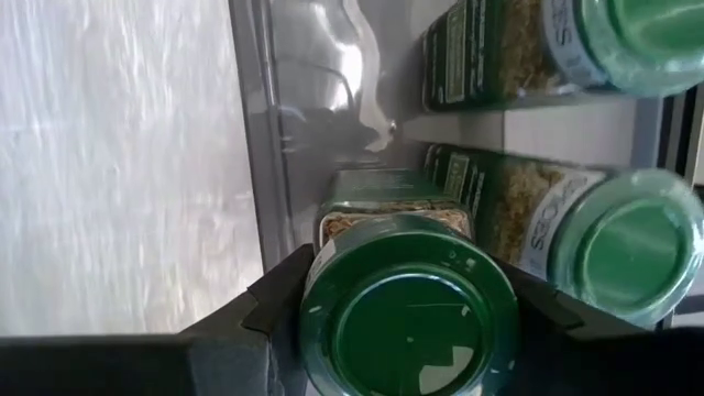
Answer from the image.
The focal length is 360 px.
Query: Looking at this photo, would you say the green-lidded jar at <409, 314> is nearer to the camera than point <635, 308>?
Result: yes
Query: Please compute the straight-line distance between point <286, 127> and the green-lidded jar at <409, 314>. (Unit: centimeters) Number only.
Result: 13.4
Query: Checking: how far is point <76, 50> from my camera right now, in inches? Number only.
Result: 6.3
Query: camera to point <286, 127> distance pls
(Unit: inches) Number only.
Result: 7.1
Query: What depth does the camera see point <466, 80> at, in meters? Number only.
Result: 0.130
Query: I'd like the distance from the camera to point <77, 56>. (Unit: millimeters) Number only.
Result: 162
